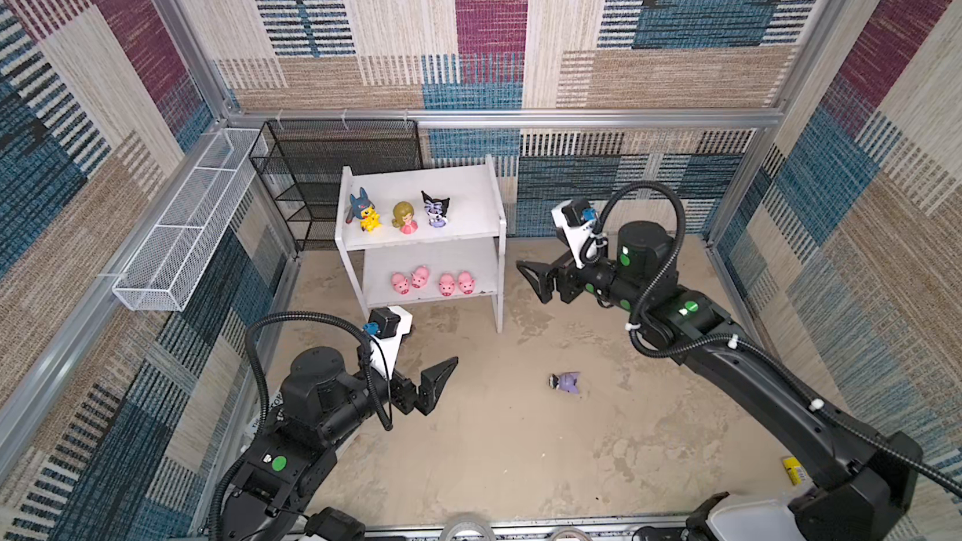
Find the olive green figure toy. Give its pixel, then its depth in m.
(403, 210), 0.753 m
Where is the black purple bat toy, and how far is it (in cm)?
(436, 208), 74.9 cm
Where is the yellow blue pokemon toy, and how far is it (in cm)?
(362, 209), 74.9 cm
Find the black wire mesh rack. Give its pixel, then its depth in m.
(303, 162), 1.064 m
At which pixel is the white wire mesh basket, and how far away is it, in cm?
(163, 272), 71.7 cm
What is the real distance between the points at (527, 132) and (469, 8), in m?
0.296
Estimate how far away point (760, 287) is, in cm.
107.6
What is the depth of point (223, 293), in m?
0.953
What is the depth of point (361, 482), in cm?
84.1
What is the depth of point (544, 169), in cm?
111.2
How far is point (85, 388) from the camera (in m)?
0.626
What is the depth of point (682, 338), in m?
0.516
